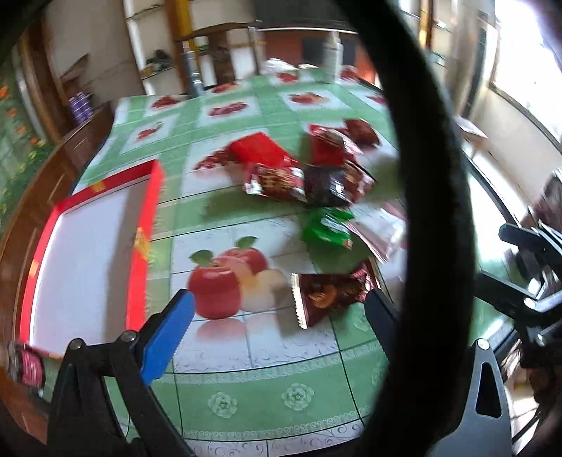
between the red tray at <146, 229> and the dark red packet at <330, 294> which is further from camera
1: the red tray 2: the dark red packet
1
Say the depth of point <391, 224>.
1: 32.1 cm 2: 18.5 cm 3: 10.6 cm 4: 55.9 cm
2
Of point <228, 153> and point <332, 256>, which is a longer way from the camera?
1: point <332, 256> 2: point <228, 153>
2
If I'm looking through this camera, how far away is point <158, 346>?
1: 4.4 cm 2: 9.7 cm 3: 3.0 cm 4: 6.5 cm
4
